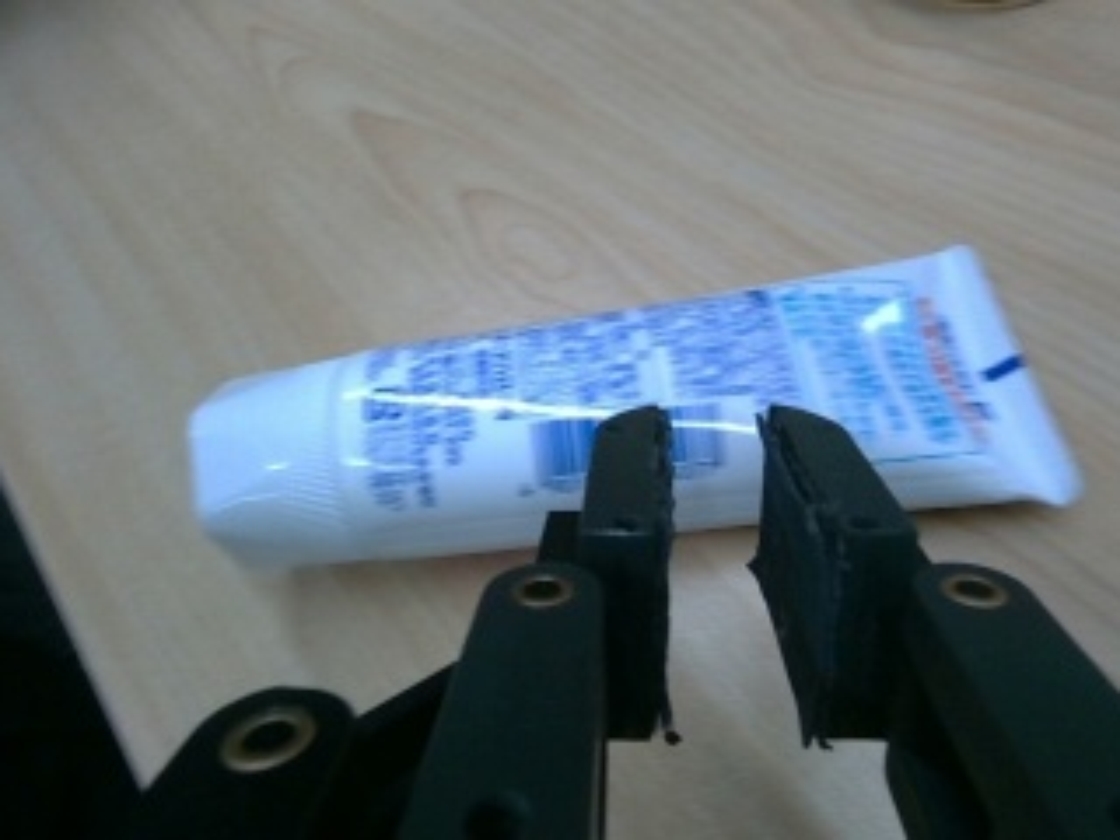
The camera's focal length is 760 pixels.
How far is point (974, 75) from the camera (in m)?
0.206
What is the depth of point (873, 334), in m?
0.148
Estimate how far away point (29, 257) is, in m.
0.217
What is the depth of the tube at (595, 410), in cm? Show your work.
True span ≈ 15.9 cm
Edge pixels: (193, 445), (1027, 374)
Span in the image = √((1027 - 193)² + (445 - 374)²) = 837 px
Distance from the camera = focal length · true span / span in the image = 760 · 15.9 / 837 = 14.4 cm
